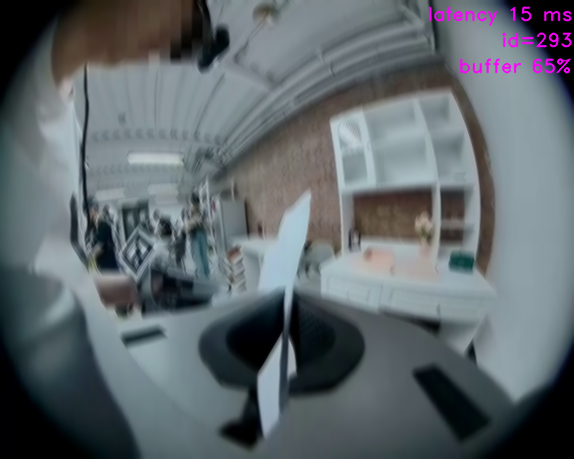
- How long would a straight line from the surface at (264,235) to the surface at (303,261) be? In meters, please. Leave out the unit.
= 1.17
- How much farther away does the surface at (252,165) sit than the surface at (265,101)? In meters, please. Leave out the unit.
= 1.20
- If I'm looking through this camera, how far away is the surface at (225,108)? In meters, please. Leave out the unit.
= 1.77
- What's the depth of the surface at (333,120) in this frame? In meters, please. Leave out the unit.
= 0.97
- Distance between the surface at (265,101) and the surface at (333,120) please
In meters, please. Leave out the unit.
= 1.02
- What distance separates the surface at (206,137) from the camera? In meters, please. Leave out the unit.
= 2.53
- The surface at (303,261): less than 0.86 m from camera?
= No.
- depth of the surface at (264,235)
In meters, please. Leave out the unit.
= 2.49
